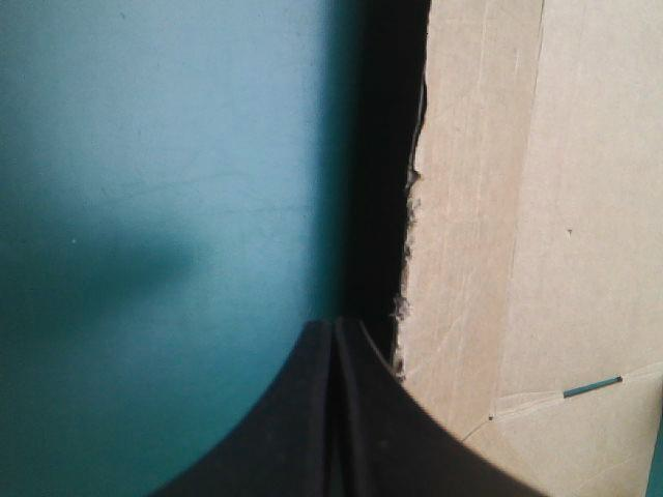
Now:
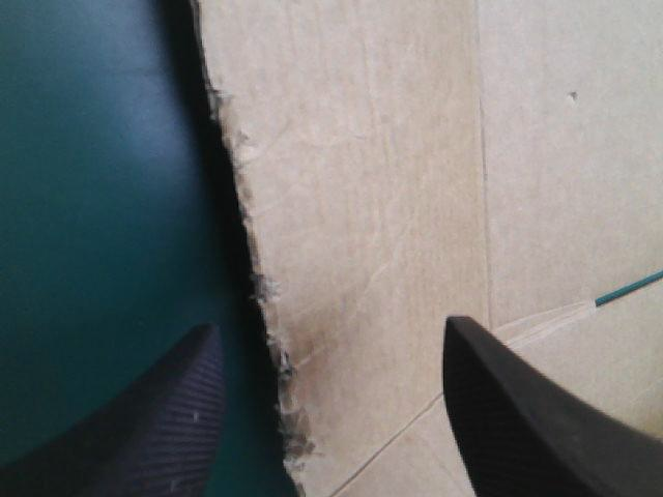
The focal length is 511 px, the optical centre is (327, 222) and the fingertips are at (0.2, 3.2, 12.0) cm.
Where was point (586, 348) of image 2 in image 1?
[554, 431]
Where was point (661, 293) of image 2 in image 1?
[606, 398]
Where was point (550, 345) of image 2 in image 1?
[531, 422]
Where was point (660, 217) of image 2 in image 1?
[609, 336]
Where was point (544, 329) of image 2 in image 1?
[529, 407]
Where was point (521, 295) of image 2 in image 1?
[518, 374]
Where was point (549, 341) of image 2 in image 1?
[531, 418]
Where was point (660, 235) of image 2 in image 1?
[608, 350]
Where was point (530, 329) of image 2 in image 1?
[520, 405]
